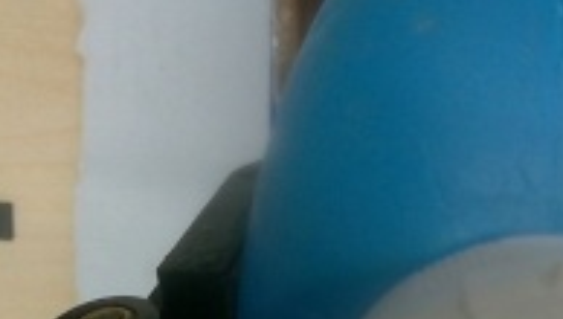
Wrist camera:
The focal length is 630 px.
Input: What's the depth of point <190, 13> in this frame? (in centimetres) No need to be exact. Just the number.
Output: 32
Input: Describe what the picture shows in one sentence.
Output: A blurry close-up shows a large, smooth blue object with a pale rounded area at its lower right, next to a dark angular part, with a whitish strip and a light wood-like surface to the left.
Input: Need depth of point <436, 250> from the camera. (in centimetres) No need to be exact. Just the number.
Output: 7
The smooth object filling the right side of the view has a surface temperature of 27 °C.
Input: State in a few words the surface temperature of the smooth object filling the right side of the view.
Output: 27 °C
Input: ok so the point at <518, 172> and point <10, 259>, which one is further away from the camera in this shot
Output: point <10, 259>
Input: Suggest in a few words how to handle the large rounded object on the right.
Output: Grip its curved sides gently and firmly.
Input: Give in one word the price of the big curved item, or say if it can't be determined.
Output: Unknown
